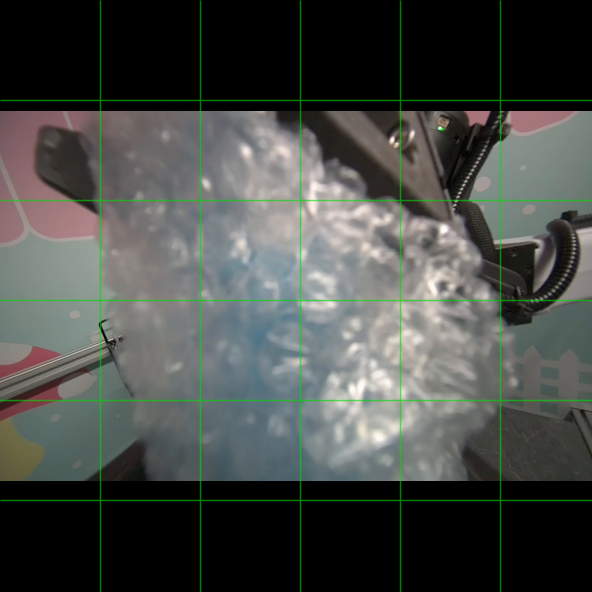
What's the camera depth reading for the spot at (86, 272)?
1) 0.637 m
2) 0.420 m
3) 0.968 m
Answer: 2
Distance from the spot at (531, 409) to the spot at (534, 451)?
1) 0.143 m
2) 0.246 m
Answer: 1
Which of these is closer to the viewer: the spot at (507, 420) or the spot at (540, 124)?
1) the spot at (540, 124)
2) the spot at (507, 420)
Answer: 1
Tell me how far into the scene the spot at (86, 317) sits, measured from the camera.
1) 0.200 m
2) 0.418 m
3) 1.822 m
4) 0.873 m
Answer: 2
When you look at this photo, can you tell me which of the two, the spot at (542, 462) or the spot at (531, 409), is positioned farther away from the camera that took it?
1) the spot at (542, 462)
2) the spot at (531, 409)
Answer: 2
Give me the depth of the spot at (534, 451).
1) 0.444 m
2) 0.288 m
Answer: 1
